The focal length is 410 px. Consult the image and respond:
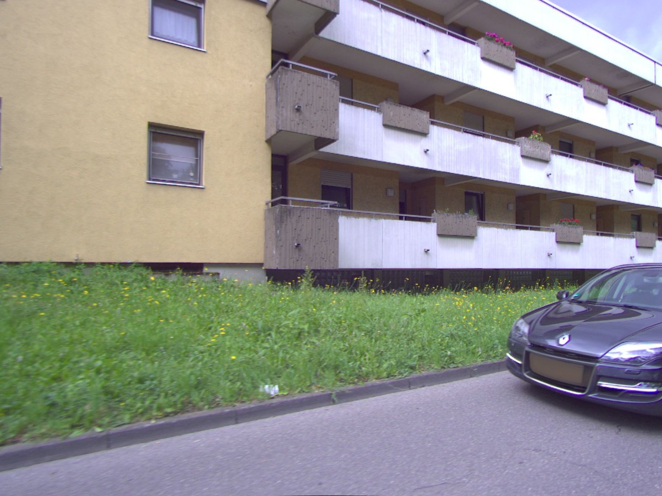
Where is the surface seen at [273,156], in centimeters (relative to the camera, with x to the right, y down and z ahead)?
(-162, -248, 1159)

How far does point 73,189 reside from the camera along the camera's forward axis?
23.6 ft

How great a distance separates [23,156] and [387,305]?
6.52m

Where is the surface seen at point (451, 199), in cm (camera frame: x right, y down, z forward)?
(419, -162, 1416)

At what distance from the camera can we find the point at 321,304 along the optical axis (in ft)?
22.5

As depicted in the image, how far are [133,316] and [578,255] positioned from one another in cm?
1572

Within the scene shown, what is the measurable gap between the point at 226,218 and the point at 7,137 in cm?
382

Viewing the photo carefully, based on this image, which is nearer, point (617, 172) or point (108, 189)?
point (108, 189)

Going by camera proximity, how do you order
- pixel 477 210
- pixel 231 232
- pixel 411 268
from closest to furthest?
pixel 231 232
pixel 411 268
pixel 477 210

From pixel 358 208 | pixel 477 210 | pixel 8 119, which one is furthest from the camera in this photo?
pixel 477 210

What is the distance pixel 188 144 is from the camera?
848cm

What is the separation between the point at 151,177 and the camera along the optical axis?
7977 mm

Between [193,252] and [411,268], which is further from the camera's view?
[411,268]

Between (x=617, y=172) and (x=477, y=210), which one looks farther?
(x=617, y=172)

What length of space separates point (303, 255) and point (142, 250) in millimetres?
3091

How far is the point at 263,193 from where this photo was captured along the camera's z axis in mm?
8963

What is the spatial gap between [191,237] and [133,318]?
3089mm

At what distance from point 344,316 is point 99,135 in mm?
5491

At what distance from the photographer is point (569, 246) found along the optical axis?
15.1 meters

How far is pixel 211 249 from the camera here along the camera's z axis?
8395 mm

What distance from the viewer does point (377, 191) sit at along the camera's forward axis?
12532mm

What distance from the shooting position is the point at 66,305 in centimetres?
551

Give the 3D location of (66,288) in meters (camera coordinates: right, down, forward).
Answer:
(-4.06, 0.60, 6.26)
